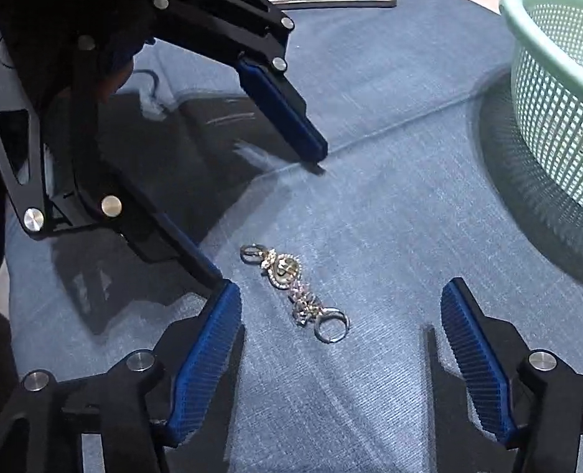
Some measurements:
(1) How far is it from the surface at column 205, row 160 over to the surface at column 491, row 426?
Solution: ~6.7 inches
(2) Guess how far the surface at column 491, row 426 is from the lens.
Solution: ~2.7 inches
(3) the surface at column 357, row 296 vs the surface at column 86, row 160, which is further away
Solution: The surface at column 357, row 296
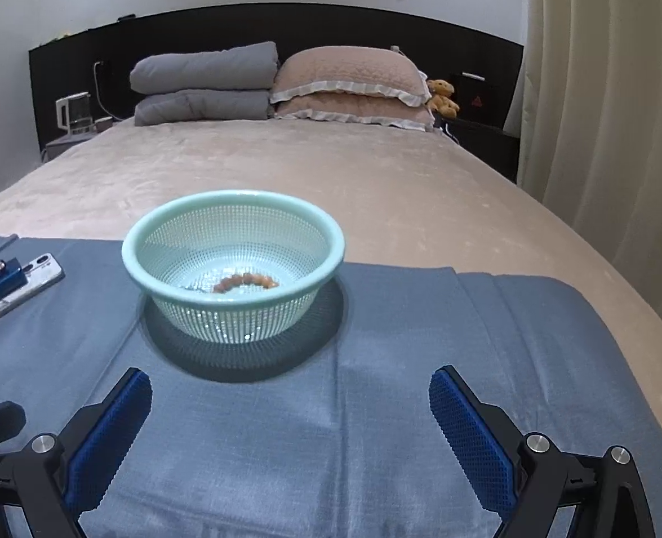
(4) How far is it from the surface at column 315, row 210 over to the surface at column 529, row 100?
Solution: ~60.5 inches
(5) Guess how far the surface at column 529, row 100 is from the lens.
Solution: ~51.2 inches
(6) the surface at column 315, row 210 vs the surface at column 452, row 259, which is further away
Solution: The surface at column 452, row 259
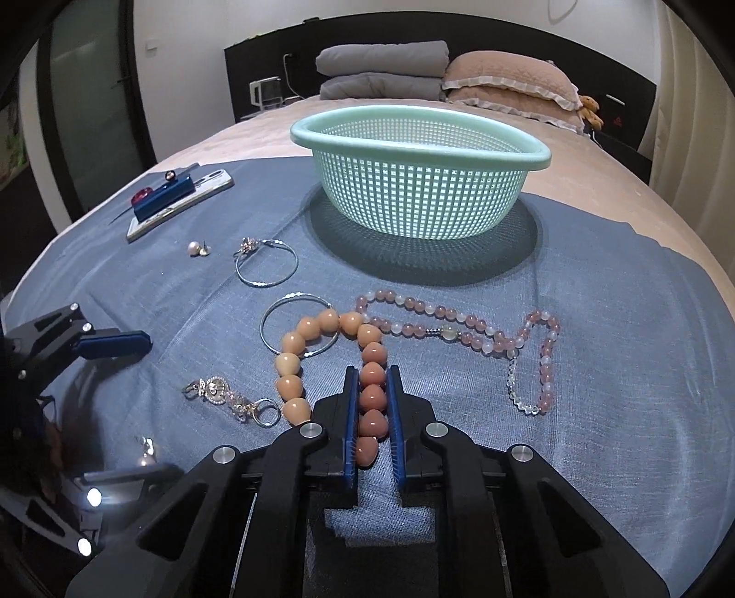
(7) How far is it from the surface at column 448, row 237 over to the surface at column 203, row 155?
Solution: ~23.1 inches
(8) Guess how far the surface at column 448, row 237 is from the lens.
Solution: ~7.2 inches
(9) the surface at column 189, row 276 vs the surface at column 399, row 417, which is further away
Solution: The surface at column 189, row 276
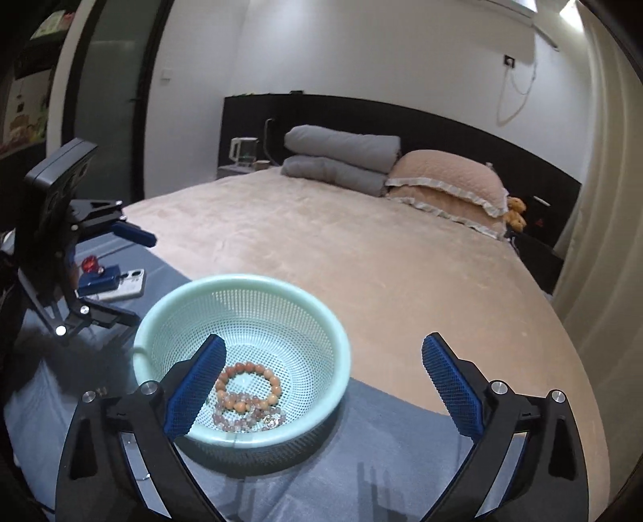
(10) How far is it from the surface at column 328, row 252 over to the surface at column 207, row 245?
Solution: ~10.4 inches
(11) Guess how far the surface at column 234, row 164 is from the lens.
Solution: ~67.1 inches
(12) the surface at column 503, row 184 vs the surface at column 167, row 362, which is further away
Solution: The surface at column 503, row 184
